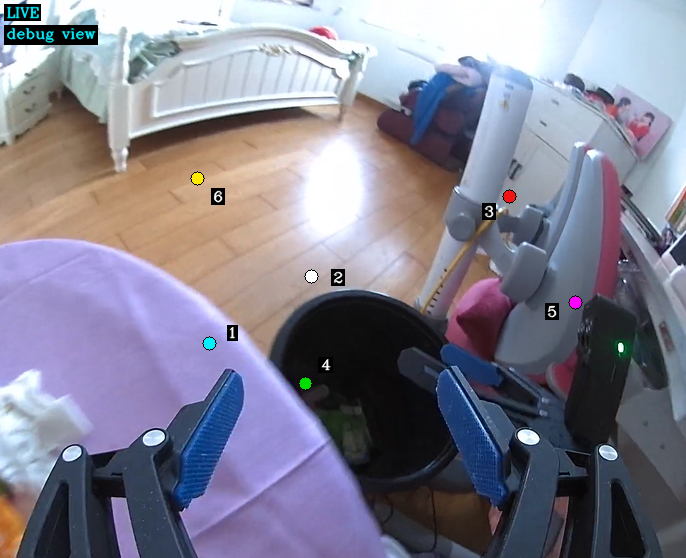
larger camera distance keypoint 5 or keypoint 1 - Keypoint 5
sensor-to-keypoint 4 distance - 584 millimeters
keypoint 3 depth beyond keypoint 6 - 673 millimeters
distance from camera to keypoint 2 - 1067 millimeters
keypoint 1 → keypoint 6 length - 1286 millimeters
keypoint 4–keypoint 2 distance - 528 millimeters
